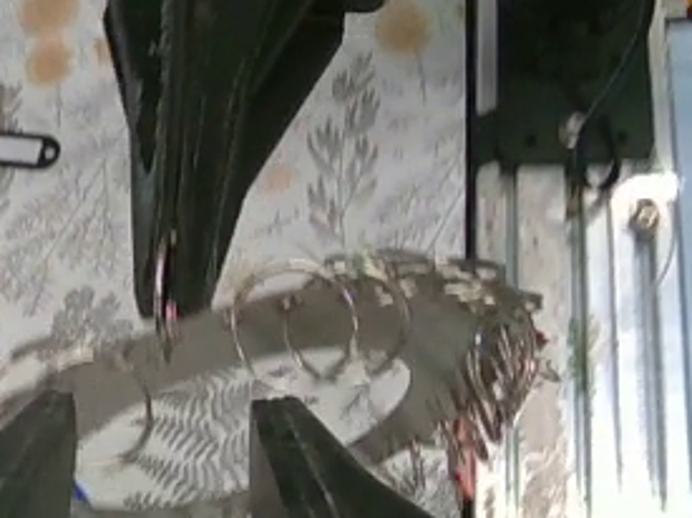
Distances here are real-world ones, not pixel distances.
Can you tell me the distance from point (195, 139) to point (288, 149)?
0.359 metres

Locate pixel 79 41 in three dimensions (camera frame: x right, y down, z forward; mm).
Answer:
(-156, -128, 562)

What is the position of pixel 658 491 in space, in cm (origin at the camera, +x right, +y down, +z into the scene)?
(13.1, 10.0, 44.1)

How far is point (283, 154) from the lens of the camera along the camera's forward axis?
52.0cm

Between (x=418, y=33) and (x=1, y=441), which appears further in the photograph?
(x=418, y=33)

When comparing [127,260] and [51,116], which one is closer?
[127,260]

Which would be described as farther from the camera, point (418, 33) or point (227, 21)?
point (418, 33)

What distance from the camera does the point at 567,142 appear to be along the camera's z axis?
495 millimetres

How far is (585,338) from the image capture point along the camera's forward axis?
1.537 feet

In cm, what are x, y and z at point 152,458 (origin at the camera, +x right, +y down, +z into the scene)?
(-9.5, 9.8, 46.9)

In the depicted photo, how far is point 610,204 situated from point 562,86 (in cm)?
6.4

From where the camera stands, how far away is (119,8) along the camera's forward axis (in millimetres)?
158

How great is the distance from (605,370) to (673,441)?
0.041m

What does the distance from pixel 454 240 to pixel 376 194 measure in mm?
46

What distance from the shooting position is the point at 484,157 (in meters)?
0.506

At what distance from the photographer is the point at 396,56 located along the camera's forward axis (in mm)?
533

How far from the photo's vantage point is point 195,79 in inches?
6.34

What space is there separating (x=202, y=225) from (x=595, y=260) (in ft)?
1.122

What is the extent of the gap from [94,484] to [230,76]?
35.2cm

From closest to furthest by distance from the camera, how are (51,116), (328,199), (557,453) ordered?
(557,453), (328,199), (51,116)

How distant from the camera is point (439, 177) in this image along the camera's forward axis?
1.658 ft

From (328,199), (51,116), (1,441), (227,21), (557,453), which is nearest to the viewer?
(1,441)

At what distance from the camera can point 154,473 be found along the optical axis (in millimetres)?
466
